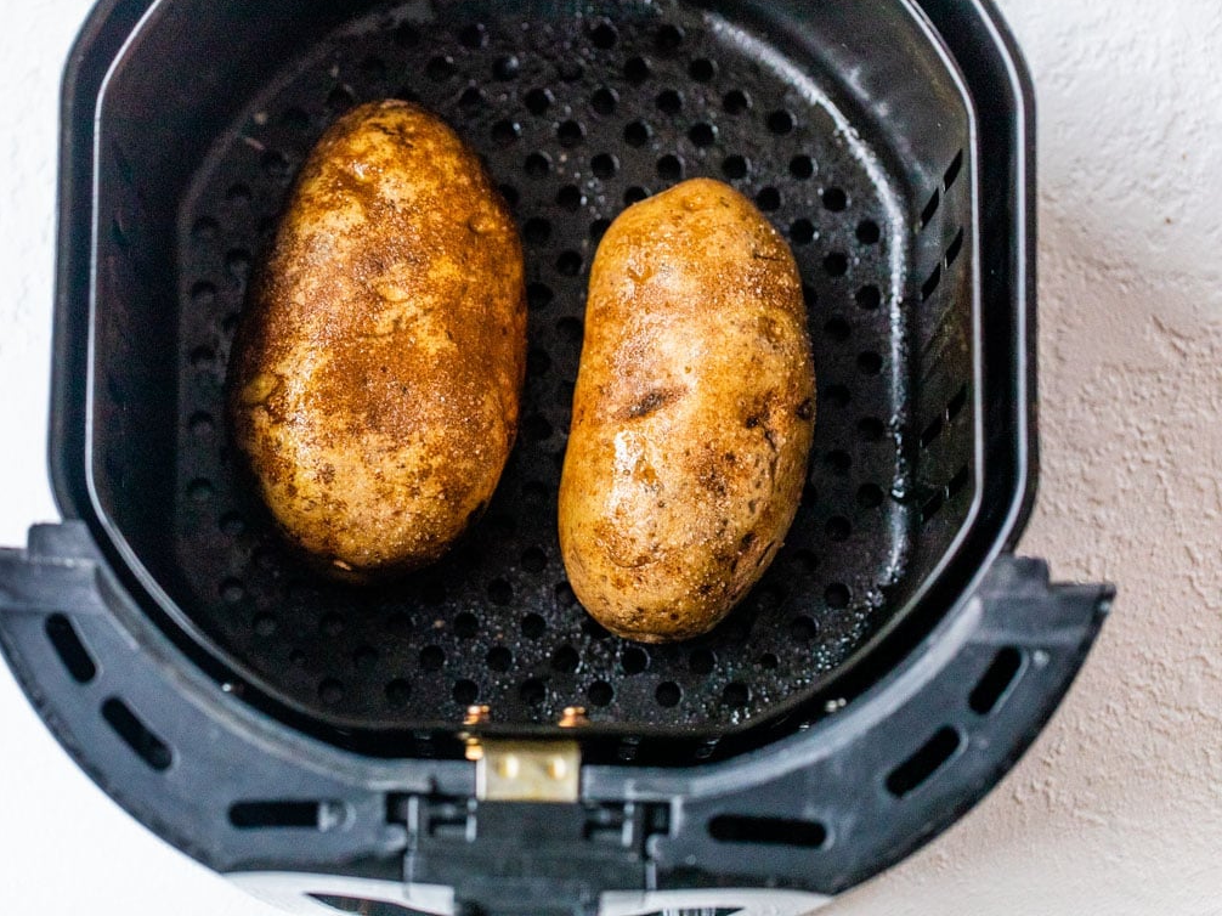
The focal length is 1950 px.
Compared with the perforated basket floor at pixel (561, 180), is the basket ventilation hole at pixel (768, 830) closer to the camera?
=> Yes.
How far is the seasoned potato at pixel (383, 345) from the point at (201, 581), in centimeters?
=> 7.7cm.
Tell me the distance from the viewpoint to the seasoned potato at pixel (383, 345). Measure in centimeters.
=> 47.0cm.
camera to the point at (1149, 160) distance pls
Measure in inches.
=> 20.8in.
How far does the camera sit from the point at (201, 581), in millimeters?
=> 489mm.
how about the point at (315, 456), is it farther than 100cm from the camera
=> No.
